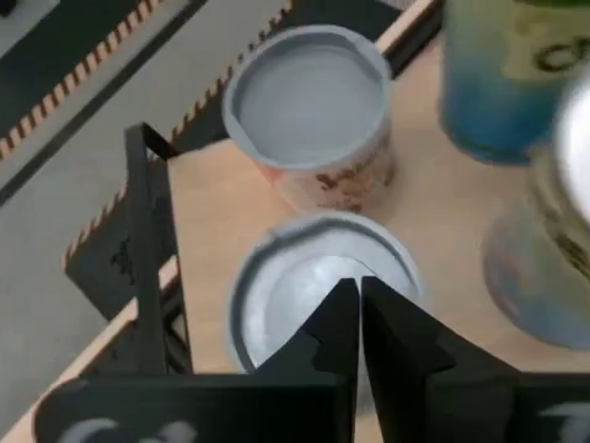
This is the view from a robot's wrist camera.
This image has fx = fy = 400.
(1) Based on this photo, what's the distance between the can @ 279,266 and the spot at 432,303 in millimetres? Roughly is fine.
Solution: The distance is about 73 mm.
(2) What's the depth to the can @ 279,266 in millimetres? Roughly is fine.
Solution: About 146 mm.
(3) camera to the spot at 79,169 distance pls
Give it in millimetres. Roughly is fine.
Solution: 1467 mm, roughly.
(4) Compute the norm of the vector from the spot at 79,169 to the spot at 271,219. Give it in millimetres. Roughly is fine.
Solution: It's about 1483 mm.
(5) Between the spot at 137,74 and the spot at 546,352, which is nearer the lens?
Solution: the spot at 546,352
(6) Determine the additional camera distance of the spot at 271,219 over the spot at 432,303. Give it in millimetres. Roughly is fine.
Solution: I'd say 35 mm.
